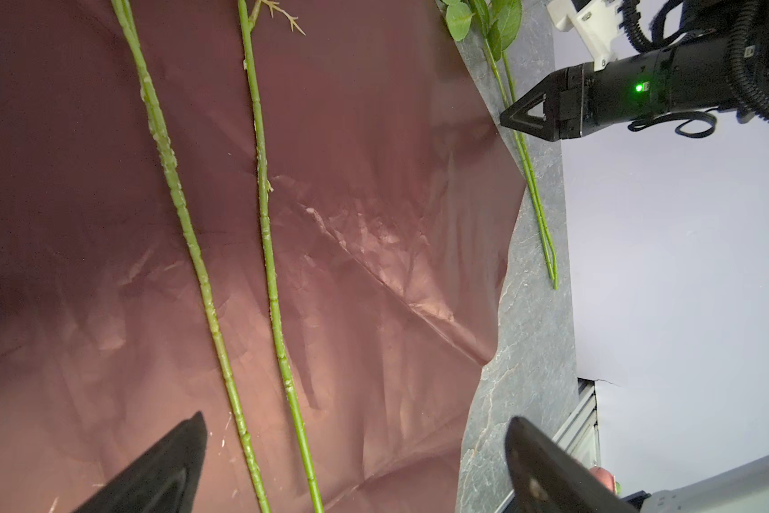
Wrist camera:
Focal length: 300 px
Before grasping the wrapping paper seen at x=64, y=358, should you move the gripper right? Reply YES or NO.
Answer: NO
